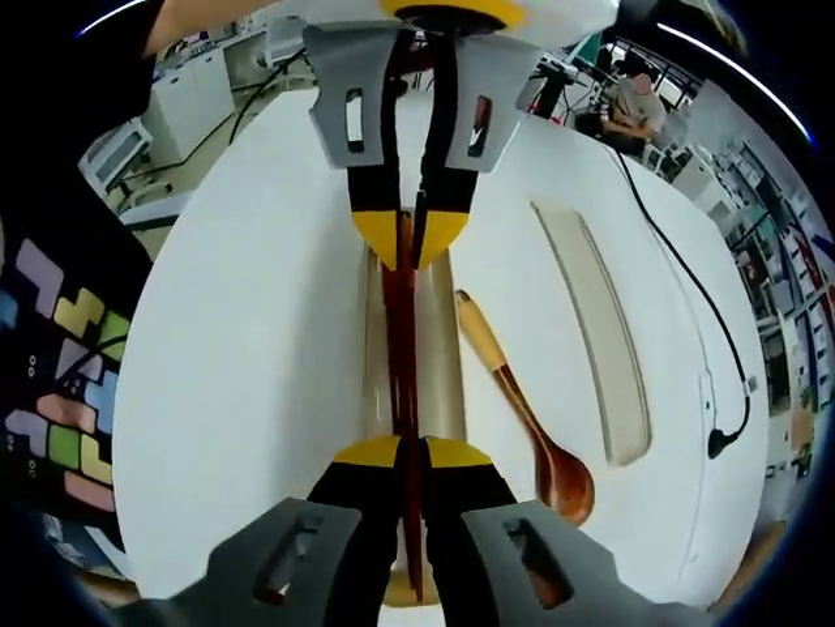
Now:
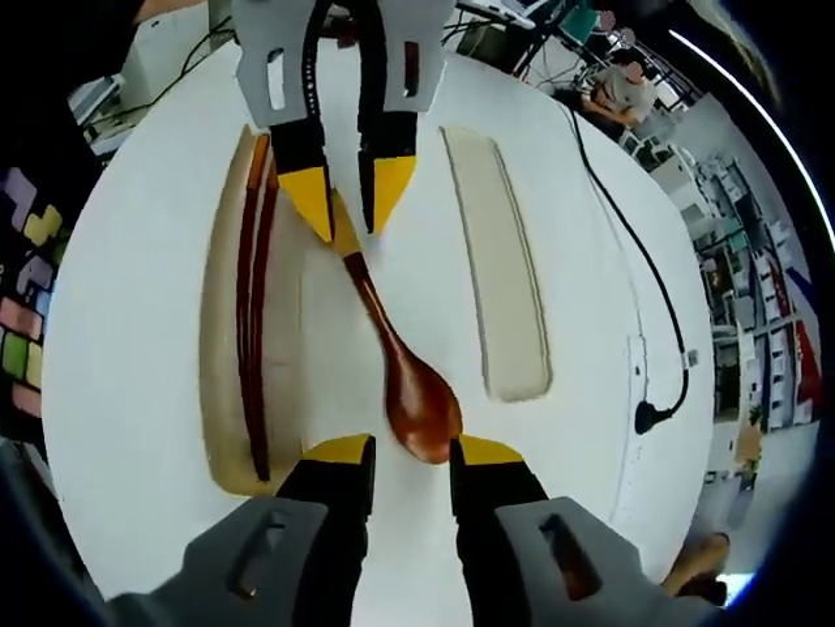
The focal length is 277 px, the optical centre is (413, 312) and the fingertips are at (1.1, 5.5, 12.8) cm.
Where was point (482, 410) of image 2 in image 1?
[605, 477]
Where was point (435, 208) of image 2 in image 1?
[551, 297]
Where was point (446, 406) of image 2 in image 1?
[584, 481]
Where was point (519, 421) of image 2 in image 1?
[631, 480]
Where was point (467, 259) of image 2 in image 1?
[582, 337]
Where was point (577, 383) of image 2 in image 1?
[669, 435]
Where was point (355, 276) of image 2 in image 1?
[501, 383]
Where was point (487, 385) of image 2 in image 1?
[609, 454]
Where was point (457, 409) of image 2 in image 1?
[591, 484]
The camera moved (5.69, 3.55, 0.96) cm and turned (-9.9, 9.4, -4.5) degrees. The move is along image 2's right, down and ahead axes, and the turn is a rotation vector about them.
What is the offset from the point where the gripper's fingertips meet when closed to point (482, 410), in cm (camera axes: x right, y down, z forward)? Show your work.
In image 1: (605, 477)
Lens distortion: too large to triangulate
Estimated depth ≈ 16.0 cm
Right of the camera ≈ 4.3 cm
Down from the camera ≈ 6.0 cm
Offset = (right, down, depth) - fingertips = (4.3, 6.0, 16.0) - (1.1, 5.5, 12.8) = (3.2, 0.5, 3.2) cm
Between the fingers? no
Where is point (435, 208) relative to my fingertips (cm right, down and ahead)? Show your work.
In image 1: (551, 297)
Lens distortion: too large to triangulate
Estimated depth ≈ 18.7 cm
Right of the camera ≈ 1.6 cm
Down from the camera ≈ -7.5 cm
Offset = (right, down, depth) - fingertips = (1.6, -7.5, 18.7) - (1.1, 5.5, 12.8) = (0.5, -13.0, 5.9) cm
Between the fingers? no
